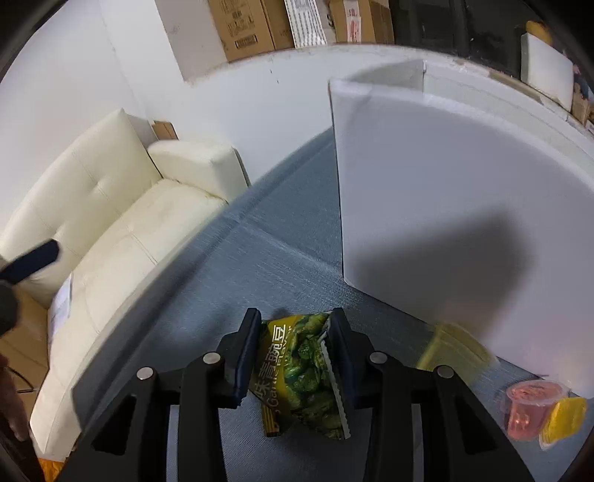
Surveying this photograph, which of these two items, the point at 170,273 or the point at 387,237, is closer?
the point at 387,237

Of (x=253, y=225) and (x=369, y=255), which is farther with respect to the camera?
(x=253, y=225)

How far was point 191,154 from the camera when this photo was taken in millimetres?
647

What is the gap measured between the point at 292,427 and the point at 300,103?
483mm

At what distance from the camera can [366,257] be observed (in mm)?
111

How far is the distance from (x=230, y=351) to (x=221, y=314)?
72 millimetres

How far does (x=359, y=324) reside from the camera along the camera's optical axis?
0.128 metres

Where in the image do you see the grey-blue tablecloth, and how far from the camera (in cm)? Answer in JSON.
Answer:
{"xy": [260, 267], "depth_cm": 16.7}

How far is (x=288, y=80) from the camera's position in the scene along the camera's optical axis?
34.5cm

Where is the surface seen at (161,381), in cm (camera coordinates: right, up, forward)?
(-4.8, -4.6, 6.5)

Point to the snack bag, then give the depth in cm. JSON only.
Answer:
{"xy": [303, 375], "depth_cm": 9.0}

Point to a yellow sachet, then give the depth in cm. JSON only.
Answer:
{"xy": [455, 350], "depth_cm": 10.2}

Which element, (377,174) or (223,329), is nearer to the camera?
(377,174)

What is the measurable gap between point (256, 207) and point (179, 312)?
4.59 inches

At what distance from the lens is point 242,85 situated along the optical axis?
1.357 feet

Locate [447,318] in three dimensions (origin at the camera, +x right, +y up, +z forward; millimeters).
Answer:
(85, -34, 101)

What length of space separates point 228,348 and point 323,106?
42.3 cm

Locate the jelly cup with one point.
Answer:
[531, 410]

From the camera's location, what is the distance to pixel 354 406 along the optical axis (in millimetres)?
62

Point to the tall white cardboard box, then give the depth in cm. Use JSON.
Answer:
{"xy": [438, 208], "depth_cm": 6.1}

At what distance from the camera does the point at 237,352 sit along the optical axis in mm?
81

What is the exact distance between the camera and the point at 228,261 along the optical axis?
176 millimetres
